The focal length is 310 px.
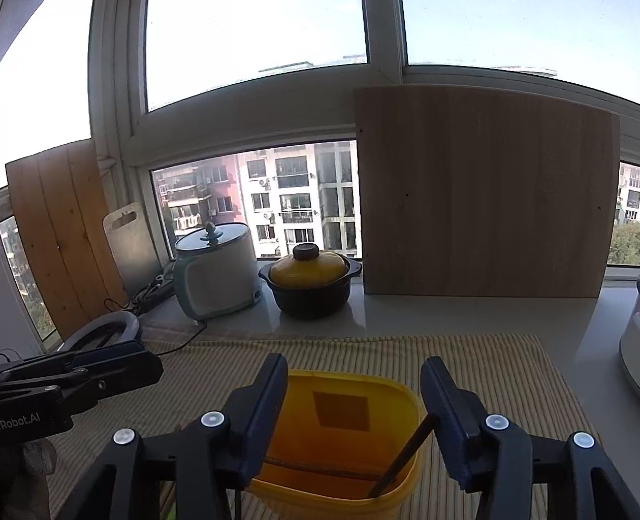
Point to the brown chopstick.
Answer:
(323, 471)

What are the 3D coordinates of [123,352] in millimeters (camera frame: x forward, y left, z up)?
(169, 130, -57)

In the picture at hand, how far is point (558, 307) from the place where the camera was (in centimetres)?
50.1

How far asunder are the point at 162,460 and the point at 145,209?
35.44 inches

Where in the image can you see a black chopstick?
(404,453)

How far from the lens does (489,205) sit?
0.52m

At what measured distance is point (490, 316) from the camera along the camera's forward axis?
51.8cm

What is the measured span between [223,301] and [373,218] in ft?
1.12

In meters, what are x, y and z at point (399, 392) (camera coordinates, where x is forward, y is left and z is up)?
(0.229, -0.063, -0.107)

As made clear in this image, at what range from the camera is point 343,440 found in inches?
10.98

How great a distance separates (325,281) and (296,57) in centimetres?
47.3

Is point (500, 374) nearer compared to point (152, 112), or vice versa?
point (500, 374)

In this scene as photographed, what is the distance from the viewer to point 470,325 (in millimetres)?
507

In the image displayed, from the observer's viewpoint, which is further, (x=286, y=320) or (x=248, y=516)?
(x=286, y=320)

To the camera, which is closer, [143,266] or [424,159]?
[424,159]

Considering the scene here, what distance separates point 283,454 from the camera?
276 mm

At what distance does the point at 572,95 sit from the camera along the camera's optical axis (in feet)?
1.45

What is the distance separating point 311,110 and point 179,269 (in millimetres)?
402

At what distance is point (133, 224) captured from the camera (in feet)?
2.51
